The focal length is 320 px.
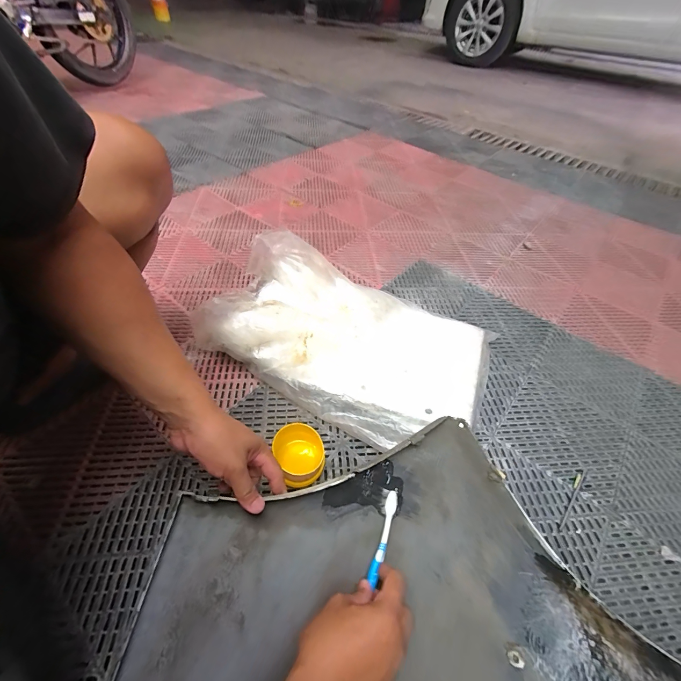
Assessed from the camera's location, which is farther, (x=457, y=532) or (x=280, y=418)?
(x=280, y=418)

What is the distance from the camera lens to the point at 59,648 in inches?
15.12

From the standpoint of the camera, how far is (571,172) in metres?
1.593

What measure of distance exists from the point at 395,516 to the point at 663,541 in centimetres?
44.5

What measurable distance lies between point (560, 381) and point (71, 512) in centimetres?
92.2

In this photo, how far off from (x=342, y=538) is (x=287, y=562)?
73 mm

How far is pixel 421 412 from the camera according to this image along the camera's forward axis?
57.9cm

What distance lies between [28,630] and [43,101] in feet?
1.862

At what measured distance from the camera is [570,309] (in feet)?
2.867

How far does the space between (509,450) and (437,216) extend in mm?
844

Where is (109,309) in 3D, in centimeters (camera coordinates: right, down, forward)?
(-22.5, -3.0, 31.6)

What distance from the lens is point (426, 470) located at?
18.57 inches

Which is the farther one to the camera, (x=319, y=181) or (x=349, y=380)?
(x=319, y=181)

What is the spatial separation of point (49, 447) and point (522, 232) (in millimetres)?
1379

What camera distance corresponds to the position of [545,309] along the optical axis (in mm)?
863

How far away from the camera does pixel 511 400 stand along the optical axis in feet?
2.162

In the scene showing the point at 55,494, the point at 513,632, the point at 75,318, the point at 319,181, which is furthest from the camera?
the point at 319,181

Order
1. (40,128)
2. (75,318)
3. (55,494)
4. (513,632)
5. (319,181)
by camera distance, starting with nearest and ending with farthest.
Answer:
(40,128) < (75,318) < (513,632) < (55,494) < (319,181)

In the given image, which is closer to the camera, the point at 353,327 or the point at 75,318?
the point at 75,318

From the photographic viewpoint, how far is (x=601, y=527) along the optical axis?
1.687 feet

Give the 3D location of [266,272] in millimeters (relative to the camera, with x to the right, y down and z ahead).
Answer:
(-171, -158, 745)

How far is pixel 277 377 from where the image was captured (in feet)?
2.019

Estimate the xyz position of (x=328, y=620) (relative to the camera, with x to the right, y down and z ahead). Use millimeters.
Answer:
(-11, 265, 307)
